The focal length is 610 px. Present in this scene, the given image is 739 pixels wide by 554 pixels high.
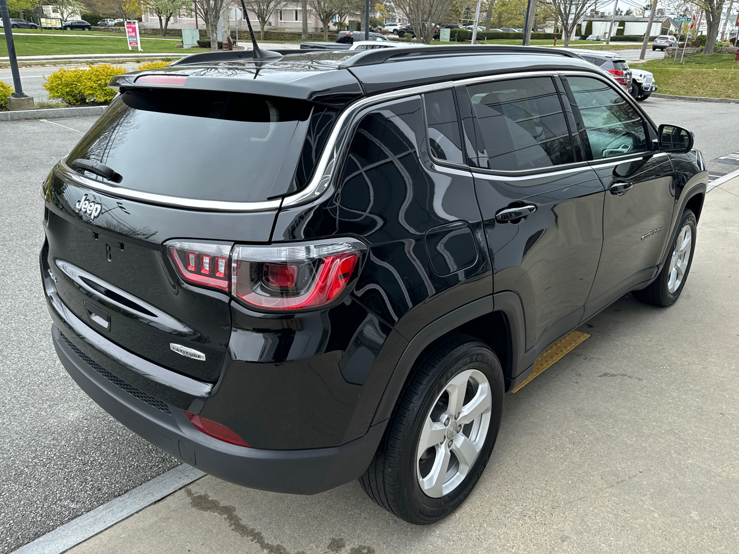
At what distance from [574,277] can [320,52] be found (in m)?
1.60

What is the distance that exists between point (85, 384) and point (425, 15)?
30.7 meters

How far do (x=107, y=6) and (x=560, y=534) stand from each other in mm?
83166

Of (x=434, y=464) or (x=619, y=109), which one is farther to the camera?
(x=619, y=109)

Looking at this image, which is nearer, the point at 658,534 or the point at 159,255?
the point at 159,255

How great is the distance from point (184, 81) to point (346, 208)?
0.81 m

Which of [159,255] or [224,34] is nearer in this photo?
[159,255]

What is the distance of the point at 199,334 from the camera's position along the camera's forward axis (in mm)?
1896

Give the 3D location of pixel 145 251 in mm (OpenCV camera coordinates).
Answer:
(-717, -81, 1962)

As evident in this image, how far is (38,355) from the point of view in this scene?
143 inches

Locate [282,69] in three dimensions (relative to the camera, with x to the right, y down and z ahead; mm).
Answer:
(-309, -744, 2173)

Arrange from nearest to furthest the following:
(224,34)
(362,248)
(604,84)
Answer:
(362,248)
(604,84)
(224,34)

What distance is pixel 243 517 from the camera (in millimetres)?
2498

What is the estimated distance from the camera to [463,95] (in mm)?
2405

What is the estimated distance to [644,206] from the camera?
349 centimetres

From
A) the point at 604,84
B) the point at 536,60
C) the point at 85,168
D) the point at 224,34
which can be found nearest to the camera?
the point at 85,168

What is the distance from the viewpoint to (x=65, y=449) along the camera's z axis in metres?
2.85

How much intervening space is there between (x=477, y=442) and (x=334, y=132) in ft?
4.72

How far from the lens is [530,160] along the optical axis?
8.69ft

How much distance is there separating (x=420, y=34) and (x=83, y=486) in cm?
3175

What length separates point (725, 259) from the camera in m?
5.63

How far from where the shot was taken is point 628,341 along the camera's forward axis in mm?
4028

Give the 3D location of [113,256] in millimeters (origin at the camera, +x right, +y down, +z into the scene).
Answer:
(-879, -70, 2105)
